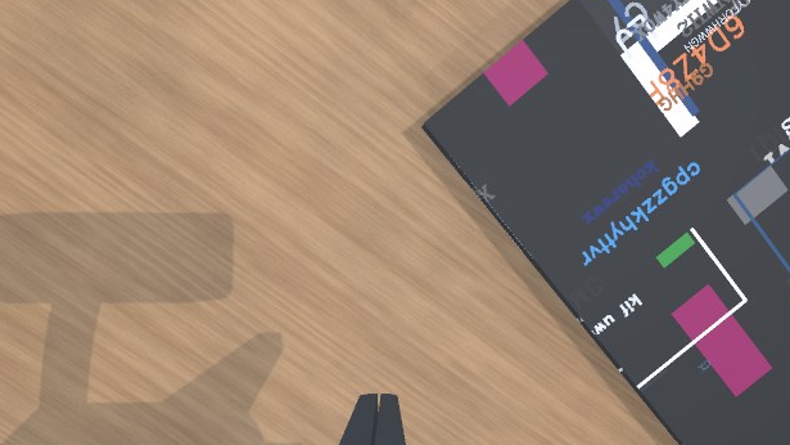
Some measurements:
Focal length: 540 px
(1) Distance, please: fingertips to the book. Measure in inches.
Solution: 5.7 inches
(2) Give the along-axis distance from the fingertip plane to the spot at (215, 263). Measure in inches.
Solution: 3.6 inches
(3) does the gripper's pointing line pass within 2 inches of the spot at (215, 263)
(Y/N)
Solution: N
